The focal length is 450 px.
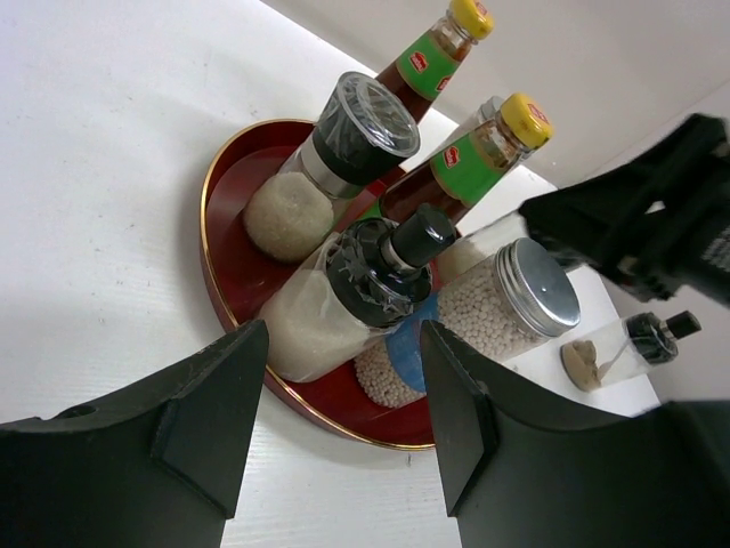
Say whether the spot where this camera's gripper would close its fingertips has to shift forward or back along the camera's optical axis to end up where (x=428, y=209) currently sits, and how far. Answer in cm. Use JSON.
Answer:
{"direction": "forward", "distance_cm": 6.7}

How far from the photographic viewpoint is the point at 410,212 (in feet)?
0.938

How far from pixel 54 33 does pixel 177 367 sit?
0.335 meters

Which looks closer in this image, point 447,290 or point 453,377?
point 453,377

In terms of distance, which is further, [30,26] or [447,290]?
[30,26]

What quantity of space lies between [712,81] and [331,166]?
0.816m

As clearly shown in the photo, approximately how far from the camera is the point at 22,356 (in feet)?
0.692

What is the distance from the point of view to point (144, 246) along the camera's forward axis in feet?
0.908

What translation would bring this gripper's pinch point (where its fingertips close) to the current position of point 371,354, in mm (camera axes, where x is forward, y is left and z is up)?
(159, -15, -34)

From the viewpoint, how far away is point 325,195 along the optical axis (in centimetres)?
29.0

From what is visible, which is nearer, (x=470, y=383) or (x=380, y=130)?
(x=470, y=383)

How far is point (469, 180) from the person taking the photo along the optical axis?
10.44 inches

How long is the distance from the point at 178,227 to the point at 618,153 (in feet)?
2.857

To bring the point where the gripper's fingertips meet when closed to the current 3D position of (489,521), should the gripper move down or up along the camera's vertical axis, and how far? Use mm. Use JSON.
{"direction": "down", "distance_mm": 25}

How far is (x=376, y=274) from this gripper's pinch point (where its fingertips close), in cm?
7.3

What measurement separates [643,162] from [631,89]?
59.4 centimetres

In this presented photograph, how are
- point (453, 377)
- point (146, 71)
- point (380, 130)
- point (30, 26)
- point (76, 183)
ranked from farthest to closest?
point (146, 71)
point (30, 26)
point (76, 183)
point (380, 130)
point (453, 377)

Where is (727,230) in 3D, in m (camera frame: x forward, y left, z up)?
(0.247, -0.208, 0.028)

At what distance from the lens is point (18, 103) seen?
0.271 meters

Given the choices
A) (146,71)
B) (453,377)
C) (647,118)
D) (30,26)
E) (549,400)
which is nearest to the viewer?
(549,400)

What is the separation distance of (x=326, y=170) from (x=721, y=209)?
23.0 cm

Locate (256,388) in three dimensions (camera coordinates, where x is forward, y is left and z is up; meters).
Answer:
(0.138, 0.031, -0.034)

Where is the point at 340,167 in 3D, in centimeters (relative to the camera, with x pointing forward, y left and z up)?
(26.6, 1.0, 6.7)

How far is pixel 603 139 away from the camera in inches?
32.43

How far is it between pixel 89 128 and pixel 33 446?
31.0 centimetres

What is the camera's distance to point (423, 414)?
0.348 metres

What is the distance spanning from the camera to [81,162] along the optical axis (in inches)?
10.93
